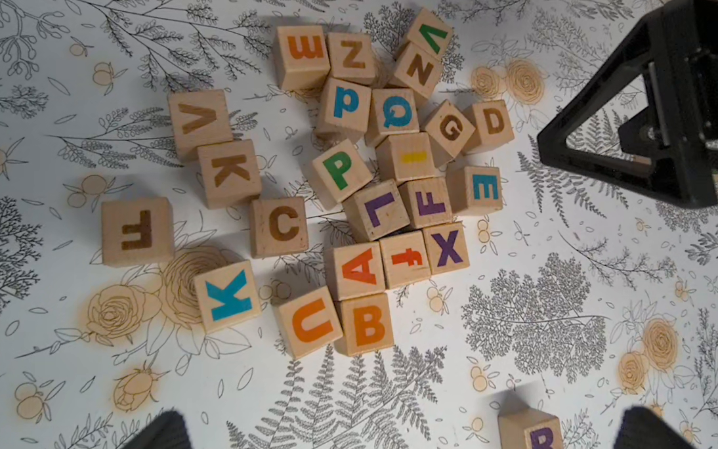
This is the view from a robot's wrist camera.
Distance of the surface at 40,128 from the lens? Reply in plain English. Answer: The surface at 40,128 sits 260 mm from the camera.
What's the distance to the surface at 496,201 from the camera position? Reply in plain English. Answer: The depth of the surface at 496,201 is 307 mm.
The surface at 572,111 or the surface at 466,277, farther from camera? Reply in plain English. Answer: Of the surface at 572,111 and the surface at 466,277, the one sitting further away is the surface at 466,277.
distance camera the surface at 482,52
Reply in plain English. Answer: The distance between the lens and the surface at 482,52 is 356 mm.
